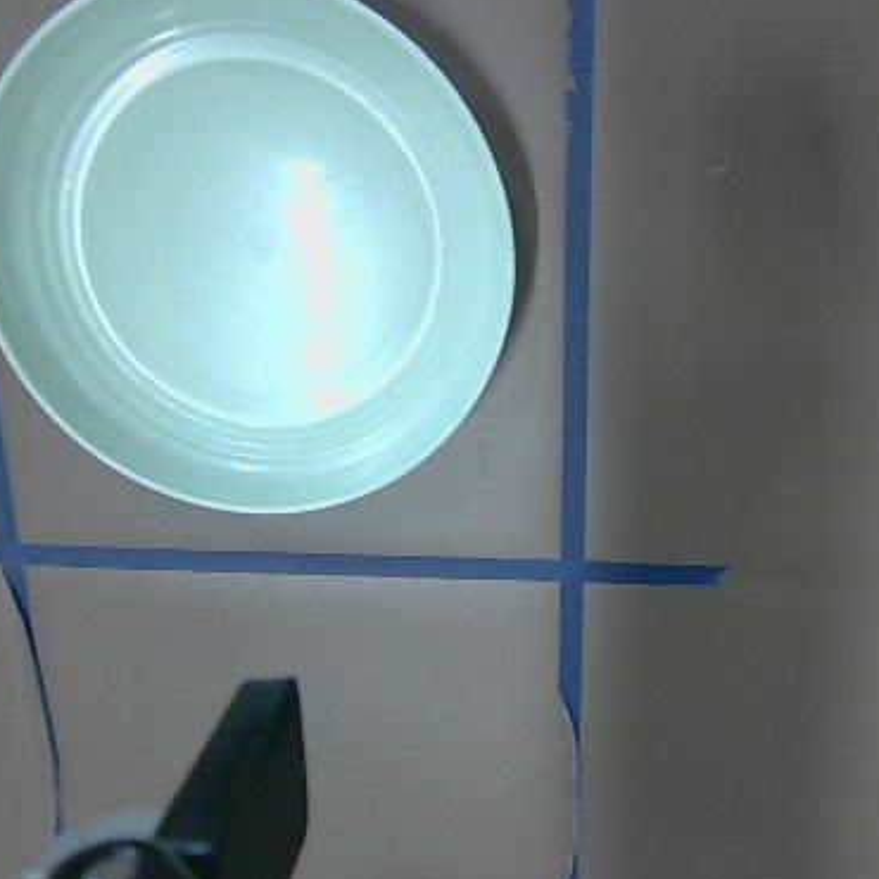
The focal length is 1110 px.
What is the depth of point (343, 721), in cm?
49.0
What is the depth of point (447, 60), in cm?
39.9
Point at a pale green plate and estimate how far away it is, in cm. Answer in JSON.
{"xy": [241, 236], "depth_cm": 41.8}
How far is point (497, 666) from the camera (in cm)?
47.8
